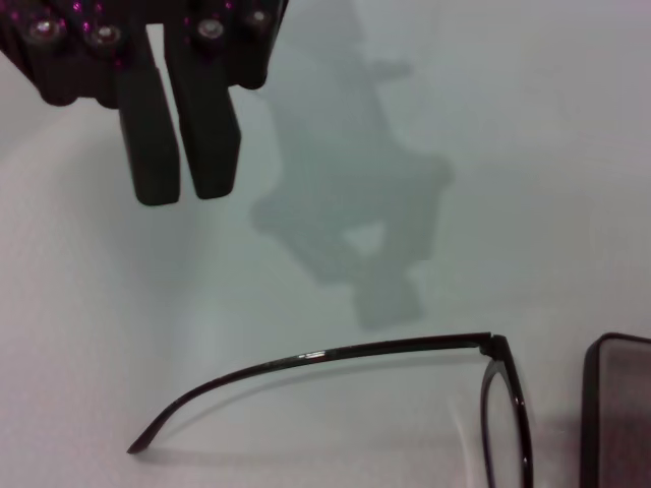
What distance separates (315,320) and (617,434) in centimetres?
12.6

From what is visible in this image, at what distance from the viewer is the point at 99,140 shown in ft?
0.985

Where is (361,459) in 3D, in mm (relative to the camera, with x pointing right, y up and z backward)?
(11, -84, -244)

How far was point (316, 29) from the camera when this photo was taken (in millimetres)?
327

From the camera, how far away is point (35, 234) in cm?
28.1

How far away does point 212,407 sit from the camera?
9.90 inches

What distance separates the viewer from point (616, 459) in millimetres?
234

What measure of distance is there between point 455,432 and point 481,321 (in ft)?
0.157

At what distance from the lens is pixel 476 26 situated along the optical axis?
0.331 meters

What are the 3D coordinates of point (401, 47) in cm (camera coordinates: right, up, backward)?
(3.6, 10.4, -32.4)

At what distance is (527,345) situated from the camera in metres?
0.261

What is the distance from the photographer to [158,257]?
27.7 centimetres

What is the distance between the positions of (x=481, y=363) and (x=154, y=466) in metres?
0.138

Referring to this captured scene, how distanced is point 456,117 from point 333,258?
0.098 meters

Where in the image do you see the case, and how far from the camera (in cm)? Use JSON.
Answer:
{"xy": [623, 408], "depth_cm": 24.2}
